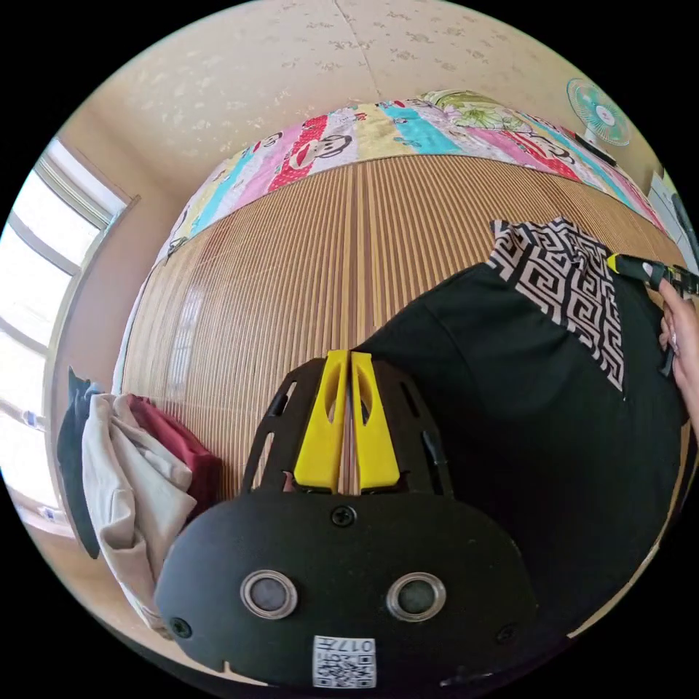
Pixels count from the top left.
Report the depth value at point 534,301. In cm, please.
=> about 13.2 cm
Does point 369,269 fall at a range of less than 27 cm from the camera? (Y/N)
=> Y
Checking: how far is point 466,198 from my camera right now in cm?
=> about 19.1 cm
Which is the more faraway one, point 428,209 or point 383,178?
=> point 383,178
between point 204,294 and point 204,428 which is further from camera
=> point 204,294
